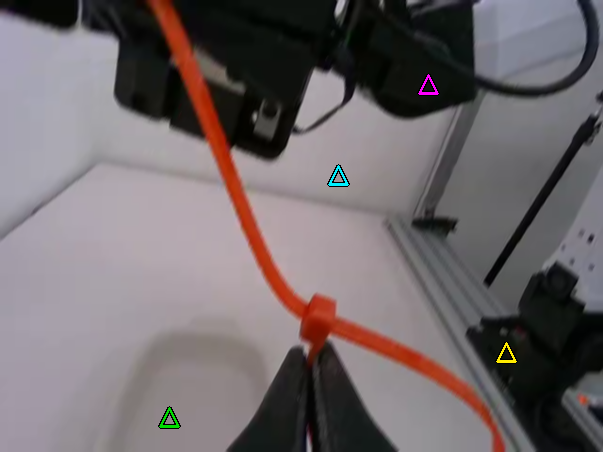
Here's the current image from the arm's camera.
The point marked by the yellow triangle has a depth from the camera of 50 cm.
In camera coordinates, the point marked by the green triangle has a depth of 35 cm.
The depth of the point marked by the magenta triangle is 21 cm.
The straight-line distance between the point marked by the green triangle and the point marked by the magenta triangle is 37 cm.
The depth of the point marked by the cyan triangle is 90 cm.
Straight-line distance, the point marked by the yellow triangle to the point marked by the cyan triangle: 54 cm.
